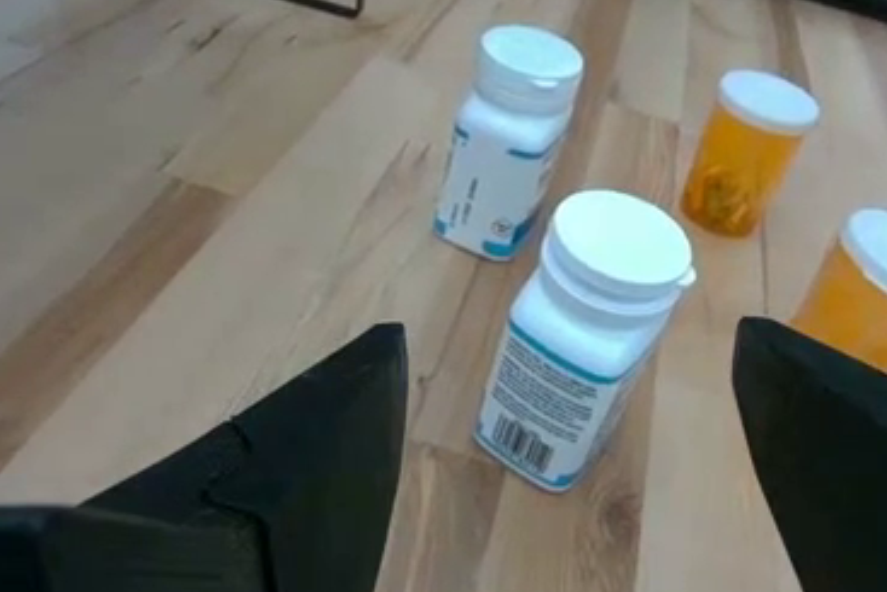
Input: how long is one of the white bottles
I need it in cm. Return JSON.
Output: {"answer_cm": 9.3}
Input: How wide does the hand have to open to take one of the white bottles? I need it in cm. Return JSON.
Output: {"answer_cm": 4.1}
